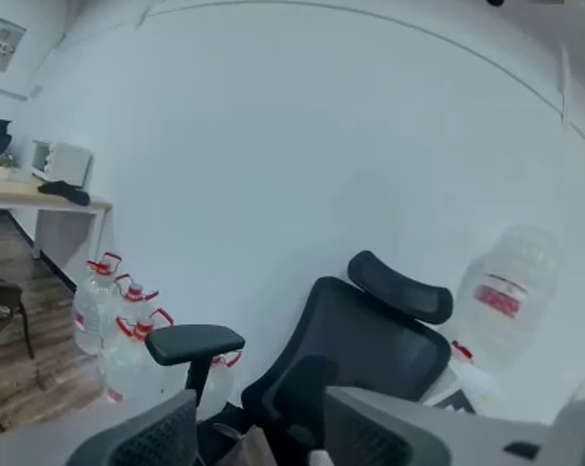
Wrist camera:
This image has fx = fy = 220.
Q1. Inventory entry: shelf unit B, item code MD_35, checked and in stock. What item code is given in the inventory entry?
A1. MD_35

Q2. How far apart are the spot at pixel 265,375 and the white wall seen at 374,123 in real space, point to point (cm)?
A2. around 101.2 centimetres

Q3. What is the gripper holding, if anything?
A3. Nothing that can be seen

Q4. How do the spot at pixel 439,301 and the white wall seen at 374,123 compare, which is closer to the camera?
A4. the spot at pixel 439,301

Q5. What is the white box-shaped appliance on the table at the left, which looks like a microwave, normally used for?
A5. A microwave is normally used for heating up food and drinks.

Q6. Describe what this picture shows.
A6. A tilted wide-angle view of a room shows a black office chair with a headrest in front of a white wall, large clear plastic bottles with red caps and handles, and a table at the left on a wood-look floor.

